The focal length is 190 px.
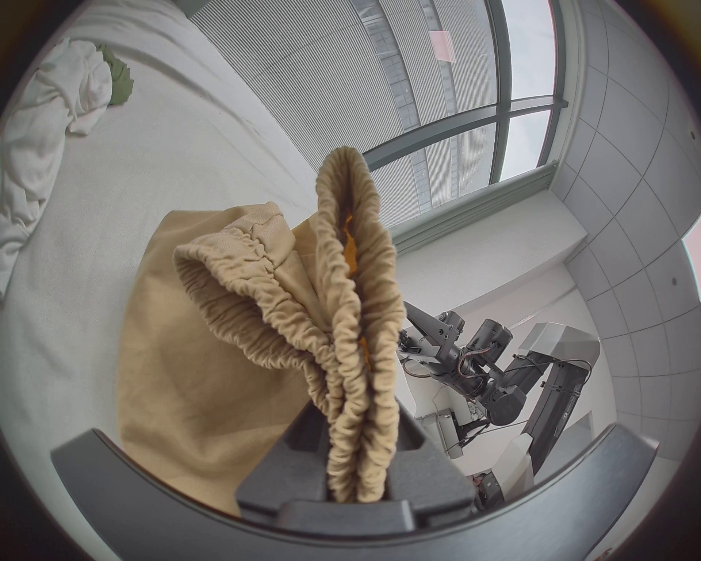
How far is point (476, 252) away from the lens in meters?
1.72

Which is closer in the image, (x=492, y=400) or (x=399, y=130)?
(x=492, y=400)

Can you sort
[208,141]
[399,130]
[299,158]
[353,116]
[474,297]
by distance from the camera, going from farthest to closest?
1. [474,297]
2. [399,130]
3. [353,116]
4. [299,158]
5. [208,141]

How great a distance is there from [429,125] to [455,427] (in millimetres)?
2974

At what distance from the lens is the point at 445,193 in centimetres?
160.8

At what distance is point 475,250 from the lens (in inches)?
68.11

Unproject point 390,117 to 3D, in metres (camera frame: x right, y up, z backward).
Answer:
(0.265, 1.082, -1.002)

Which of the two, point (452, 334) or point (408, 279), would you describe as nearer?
point (452, 334)

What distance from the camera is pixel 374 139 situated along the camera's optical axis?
1.13 metres

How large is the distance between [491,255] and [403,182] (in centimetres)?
117.9

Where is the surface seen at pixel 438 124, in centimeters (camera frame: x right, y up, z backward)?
(62.7, 111.5, -103.4)

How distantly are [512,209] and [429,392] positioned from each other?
2403mm

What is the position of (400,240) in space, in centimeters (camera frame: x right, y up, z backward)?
(48.0, 38.2, -175.8)

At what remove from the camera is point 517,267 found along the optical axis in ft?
5.09

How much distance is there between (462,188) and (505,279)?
1.01 metres

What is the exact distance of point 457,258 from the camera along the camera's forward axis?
70.04 inches

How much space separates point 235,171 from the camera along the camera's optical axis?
0.30 meters

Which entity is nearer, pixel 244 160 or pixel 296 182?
pixel 244 160

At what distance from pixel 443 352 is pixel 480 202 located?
197.5 centimetres

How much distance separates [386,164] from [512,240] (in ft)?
5.19

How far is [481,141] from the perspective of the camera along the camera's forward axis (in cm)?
118.5

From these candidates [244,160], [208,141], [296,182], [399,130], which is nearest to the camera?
[208,141]

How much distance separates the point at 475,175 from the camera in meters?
1.50
